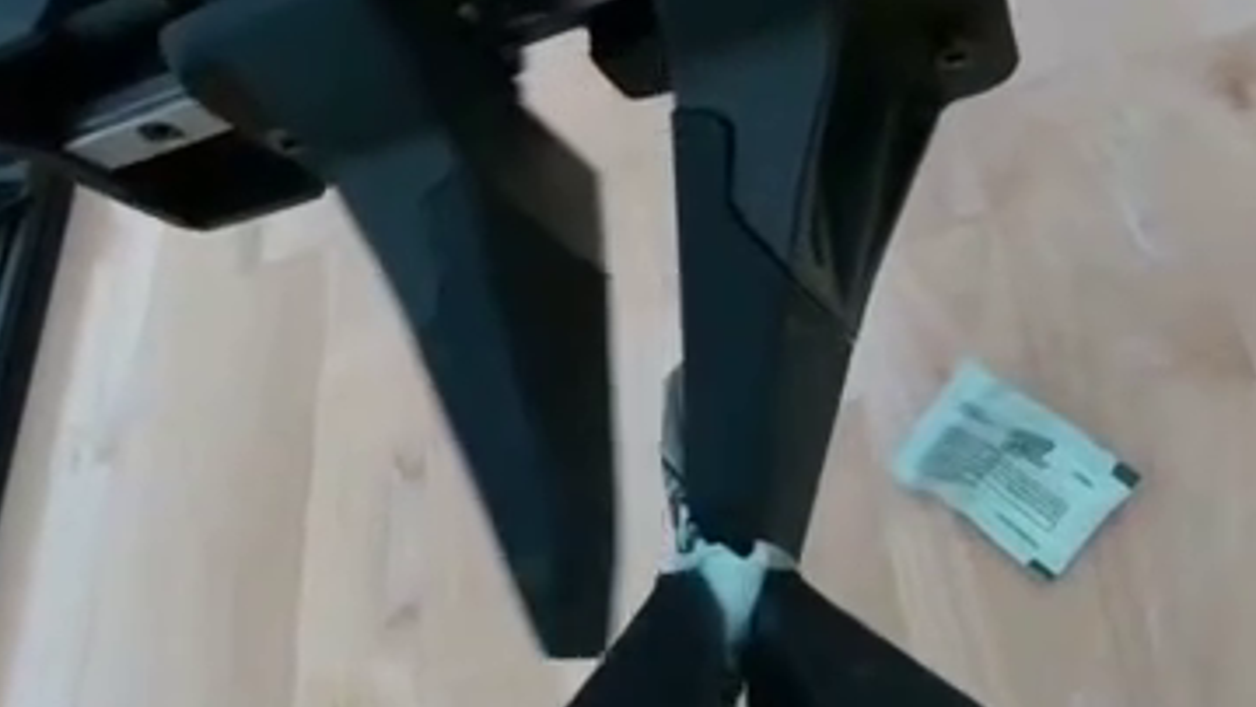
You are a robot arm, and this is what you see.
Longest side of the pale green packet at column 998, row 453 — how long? 0.050 m.
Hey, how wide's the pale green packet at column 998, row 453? 0.033 m.
